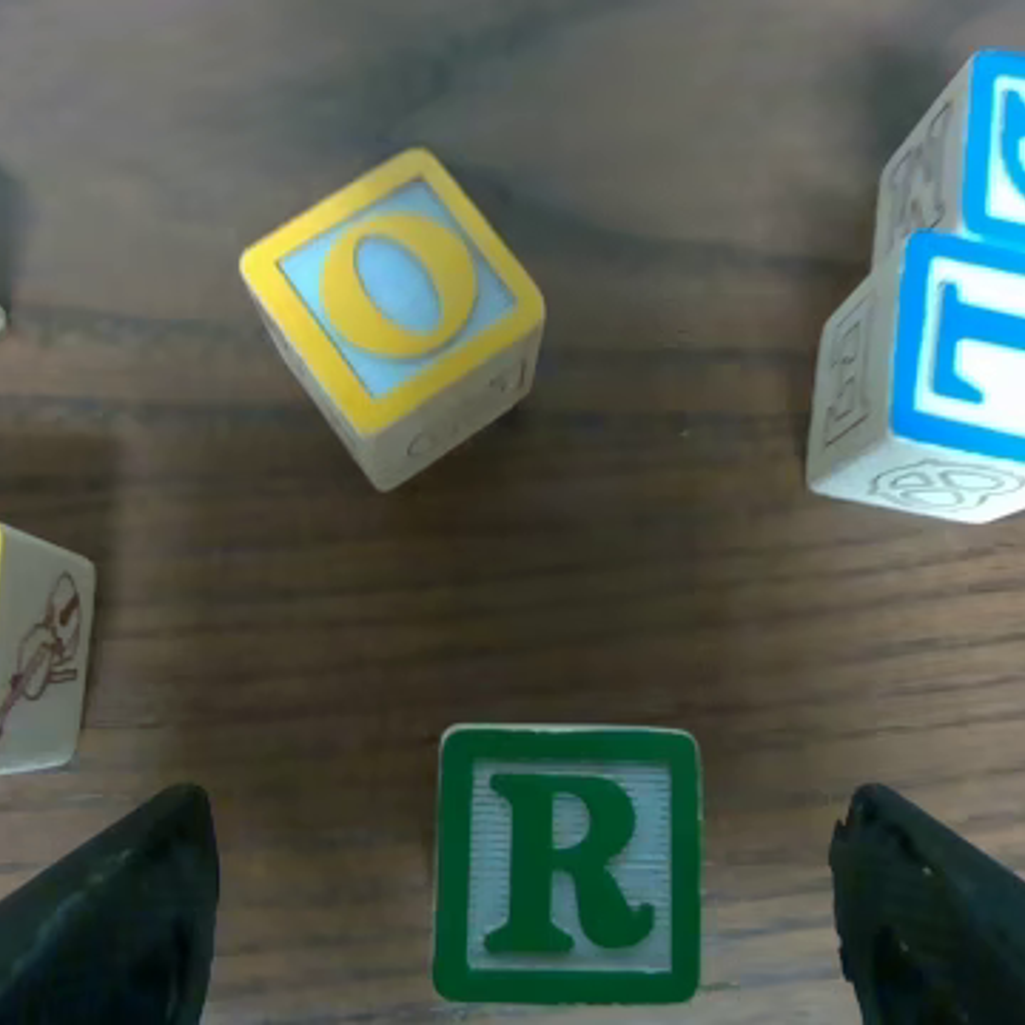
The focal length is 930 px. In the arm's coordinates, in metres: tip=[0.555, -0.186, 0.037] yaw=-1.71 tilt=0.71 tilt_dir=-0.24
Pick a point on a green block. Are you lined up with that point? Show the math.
Green block: at (565, 798)
Where the gripper would land if lowered vertically: (504, 833)
Error right in the picture ≈ 0.007 m
Error up in the picture ≈ 0.004 m
Picture right, in the arm's axes = (cos(yaw), sin(yaw)) = (cos(-1.71), sin(-1.71)) = (-0.139, -0.990)
Picture up, in the arm's axes = (-sin(yaw), cos(yaw)) = (0.990, -0.139)
Move = error right * picture right + error up * picture up = 0.007 * (-0.139, -0.990) + 0.004 * (0.990, -0.139) = (0.003, -0.007) m
Goal = tip + move = (0.555, -0.186) + (0.003, -0.007) = (0.558, -0.193) m
Distance to move = sqrt(0.003^2 + (-0.007)^2) = 0.008 m
Lined up (within 0.02 m)? 0.008 < 0.02, so yes
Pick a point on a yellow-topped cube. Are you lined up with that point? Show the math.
Yellow-topped cube: at (394, 294)
Where the gripper would land if lowered vertically: (504, 833)
Error right in the picture ≈ -0.015 m
Error up in the picture ≈ 0.064 m
Picture right, in the arm's axes = (cos(yaw), sin(yaw)) = (cos(-1.71), sin(-1.71)) = (-0.139, -0.990)
Picture up, in the arm's axes = (-sin(yaw), cos(yaw)) = (0.990, -0.139)
Move = error right * picture right + error up * picture up = -0.015 * (-0.139, -0.990) + 0.064 * (0.990, -0.139) = (0.065, 0.006) m
Goal = tip + move = (0.555, -0.186) + (0.065, 0.006) = (0.620, -0.180) m
Distance to move = sqrt(0.065^2 + 0.006^2) = 0.065 m
Lined up (within 0.02 m)? 0.065 >= 0.02, so no
